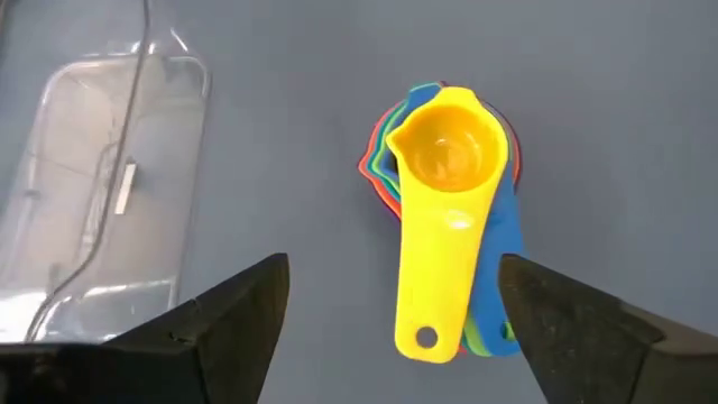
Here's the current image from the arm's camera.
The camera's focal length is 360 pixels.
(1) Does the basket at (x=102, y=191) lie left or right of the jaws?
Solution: Left.
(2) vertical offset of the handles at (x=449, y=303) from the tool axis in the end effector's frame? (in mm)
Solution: Down: 48 mm.
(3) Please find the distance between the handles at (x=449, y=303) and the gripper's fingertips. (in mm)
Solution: 76 mm.
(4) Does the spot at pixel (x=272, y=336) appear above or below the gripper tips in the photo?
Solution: Below.
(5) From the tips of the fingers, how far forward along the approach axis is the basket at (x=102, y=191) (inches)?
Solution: 6.4 in.
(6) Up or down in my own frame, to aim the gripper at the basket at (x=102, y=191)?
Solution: Down.
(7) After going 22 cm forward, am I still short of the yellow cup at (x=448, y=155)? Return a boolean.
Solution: False
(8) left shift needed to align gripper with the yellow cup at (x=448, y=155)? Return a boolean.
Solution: False
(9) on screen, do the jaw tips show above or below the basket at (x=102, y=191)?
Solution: Below.
